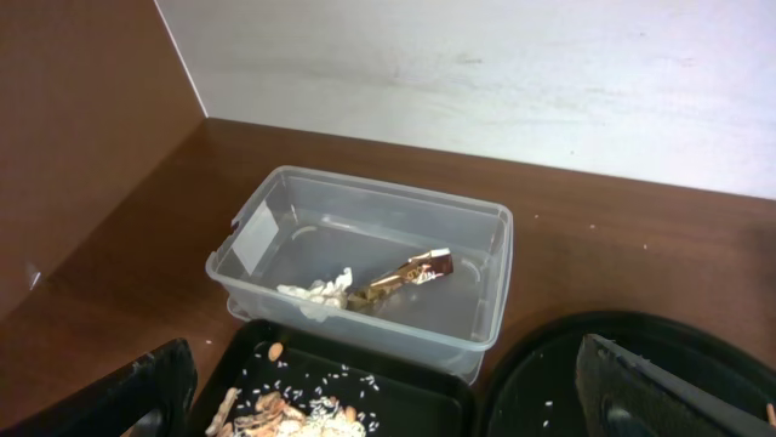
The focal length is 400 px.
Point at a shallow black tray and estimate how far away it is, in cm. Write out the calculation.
Pixel: (421, 406)
Edge pixels: (210, 378), (457, 378)
Size in pixels = 457 - 210 = 247 px
Actual size ≈ 26.3 cm
Depth = focal length * actual size / size in pixels = 400 * 26.3 / 247 = 42.6 cm
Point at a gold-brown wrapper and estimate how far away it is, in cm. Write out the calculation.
Pixel: (427, 266)
Edge pixels: (348, 299), (452, 256)
Size in pixels = sqrt((452 - 348)^2 + (299 - 256)^2) = 113 px
Actual size ≈ 14.1 cm
Depth = focal length * actual size / size in pixels = 400 * 14.1 / 113 = 49.9 cm
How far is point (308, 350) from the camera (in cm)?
45.9
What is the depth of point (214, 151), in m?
0.73
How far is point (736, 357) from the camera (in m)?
0.42
